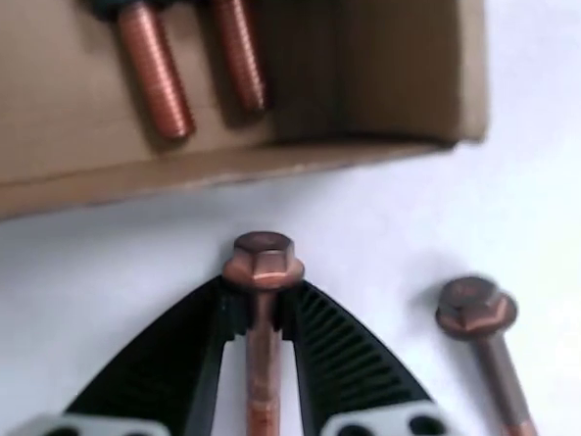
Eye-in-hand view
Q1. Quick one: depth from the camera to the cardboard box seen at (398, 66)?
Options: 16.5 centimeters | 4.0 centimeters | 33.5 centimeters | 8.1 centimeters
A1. 8.1 centimeters

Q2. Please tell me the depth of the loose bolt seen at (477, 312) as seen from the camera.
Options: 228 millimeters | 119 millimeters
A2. 119 millimeters

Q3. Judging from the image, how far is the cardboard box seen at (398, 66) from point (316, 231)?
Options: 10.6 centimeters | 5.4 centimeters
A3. 5.4 centimeters

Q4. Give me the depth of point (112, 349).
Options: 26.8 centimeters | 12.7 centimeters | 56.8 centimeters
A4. 12.7 centimeters

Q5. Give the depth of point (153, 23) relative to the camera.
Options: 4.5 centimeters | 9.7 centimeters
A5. 9.7 centimeters

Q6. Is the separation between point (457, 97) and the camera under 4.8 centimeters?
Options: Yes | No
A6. No

